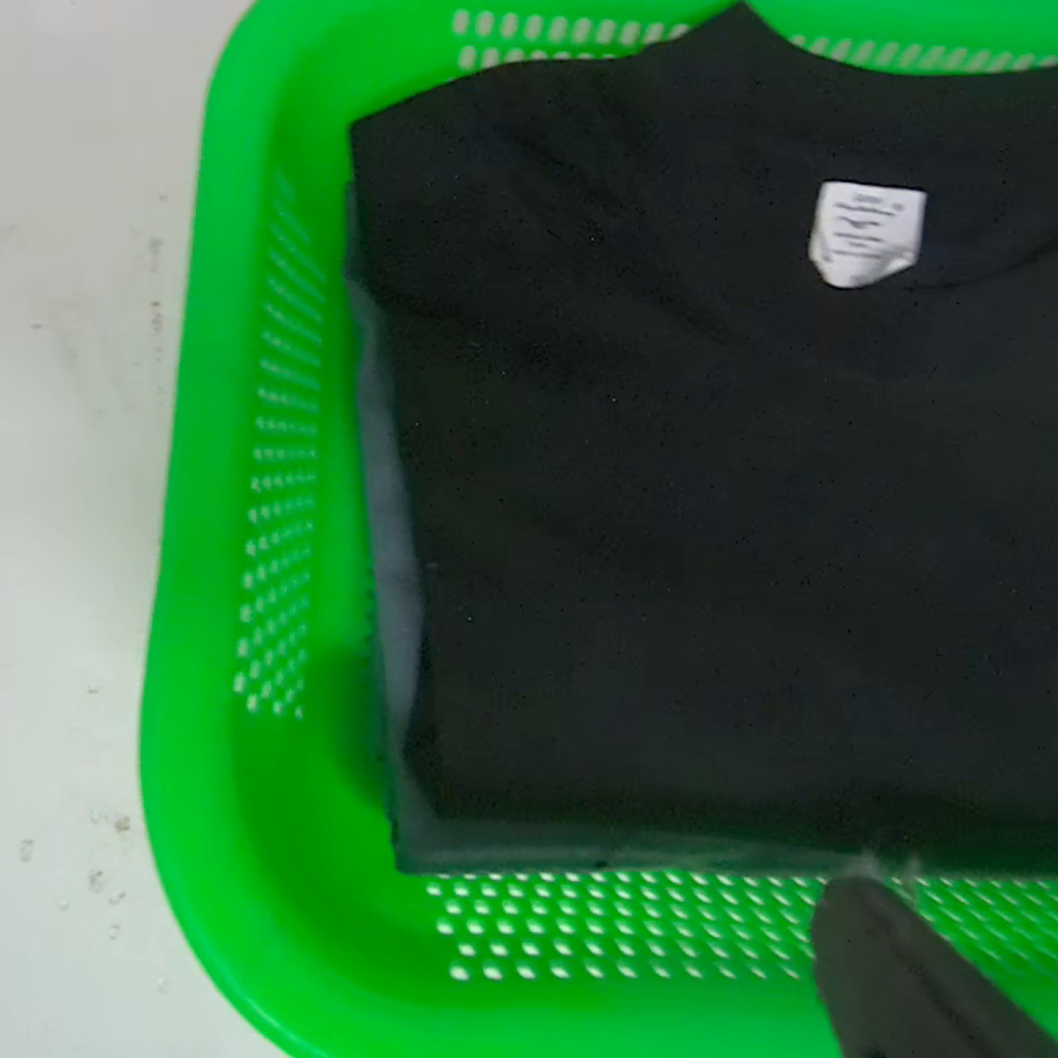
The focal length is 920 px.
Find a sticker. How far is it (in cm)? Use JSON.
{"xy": [864, 241], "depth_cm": 28.9}
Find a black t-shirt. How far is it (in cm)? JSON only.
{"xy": [854, 533], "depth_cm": 26.8}
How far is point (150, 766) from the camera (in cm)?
18.5
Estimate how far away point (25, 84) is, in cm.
34.2
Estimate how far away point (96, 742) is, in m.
0.275
